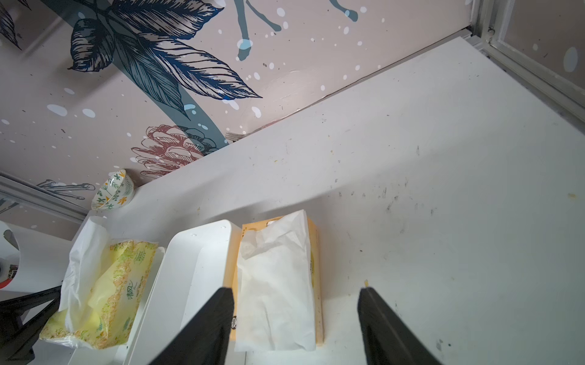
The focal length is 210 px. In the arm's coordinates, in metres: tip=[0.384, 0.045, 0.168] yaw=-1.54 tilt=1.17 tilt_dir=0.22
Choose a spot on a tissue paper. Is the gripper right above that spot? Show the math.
Tissue paper: pixel (275, 289)
Going straight down, the gripper lands at: (359, 328)
Error right in the picture ≈ -0.068 m
Error up in the picture ≈ 0.028 m
Picture right, in the arm's axes = (cos(yaw), sin(yaw)) = (cos(-1.54), sin(-1.54)) = (0.031, -1.000)
Picture up, in the arm's axes = (-sin(yaw), cos(yaw)) = (1.000, 0.031)
Move = error right * picture right + error up * picture up = -0.068 * (0.031, -1.000) + 0.028 * (1.000, 0.031) = (0.026, 0.069) m
Target = tip + move = (0.384, 0.045) + (0.026, 0.069) = (0.410, 0.114) m
Length of the move = sqrt(0.026^2 + 0.069^2) = 0.074 m
Lined up (within 0.02 m)? 0.074 >= 0.02, so no
